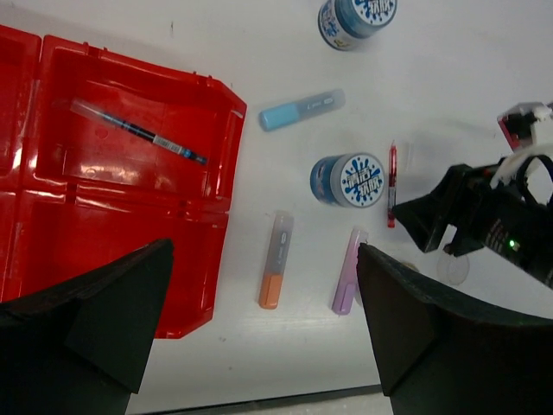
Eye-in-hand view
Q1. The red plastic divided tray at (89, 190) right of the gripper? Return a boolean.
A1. false

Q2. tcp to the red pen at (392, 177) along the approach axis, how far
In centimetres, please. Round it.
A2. 26 cm

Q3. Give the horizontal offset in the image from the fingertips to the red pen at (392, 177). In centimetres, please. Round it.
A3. right 17 cm

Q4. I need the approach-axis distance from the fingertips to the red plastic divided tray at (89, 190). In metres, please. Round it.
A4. 0.11 m

